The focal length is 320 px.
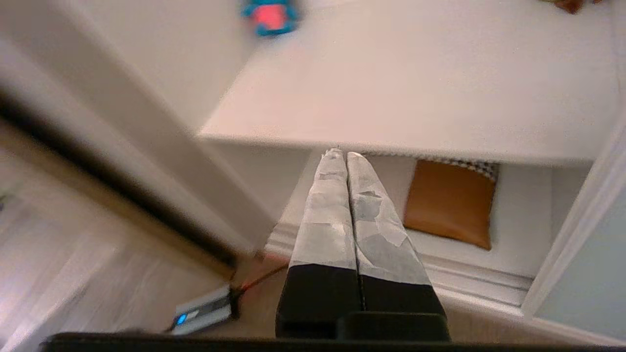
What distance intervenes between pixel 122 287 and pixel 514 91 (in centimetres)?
146.7

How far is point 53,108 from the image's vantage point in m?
0.570

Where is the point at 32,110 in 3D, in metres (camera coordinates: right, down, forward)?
(-0.516, -0.122, 0.572)

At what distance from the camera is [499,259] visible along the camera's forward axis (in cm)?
79.1

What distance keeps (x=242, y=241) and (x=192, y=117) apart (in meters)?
0.460

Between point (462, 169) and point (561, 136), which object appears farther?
point (462, 169)

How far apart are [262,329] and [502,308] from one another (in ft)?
2.199

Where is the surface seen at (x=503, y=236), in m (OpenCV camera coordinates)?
(0.494, 0.155, 0.817)

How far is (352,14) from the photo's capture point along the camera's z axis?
2.635 ft

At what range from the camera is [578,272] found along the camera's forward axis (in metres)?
0.481

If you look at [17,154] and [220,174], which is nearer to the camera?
[17,154]

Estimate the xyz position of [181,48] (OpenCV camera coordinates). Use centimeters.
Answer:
(-28.8, -28.1, 67.9)

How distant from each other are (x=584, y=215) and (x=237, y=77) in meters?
0.756

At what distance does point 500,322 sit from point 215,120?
849mm

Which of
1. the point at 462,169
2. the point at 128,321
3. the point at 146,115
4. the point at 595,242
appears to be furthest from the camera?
the point at 128,321

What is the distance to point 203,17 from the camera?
0.712 m

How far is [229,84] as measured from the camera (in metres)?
0.803

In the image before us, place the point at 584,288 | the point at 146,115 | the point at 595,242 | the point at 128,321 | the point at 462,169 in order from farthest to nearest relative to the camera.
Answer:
1. the point at 128,321
2. the point at 462,169
3. the point at 146,115
4. the point at 584,288
5. the point at 595,242

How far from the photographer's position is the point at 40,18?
1.595 ft

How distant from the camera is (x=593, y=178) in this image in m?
0.337

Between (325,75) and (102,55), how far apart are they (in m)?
0.424

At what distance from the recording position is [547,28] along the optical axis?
54.3 cm

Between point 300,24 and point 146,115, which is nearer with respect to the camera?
point 146,115
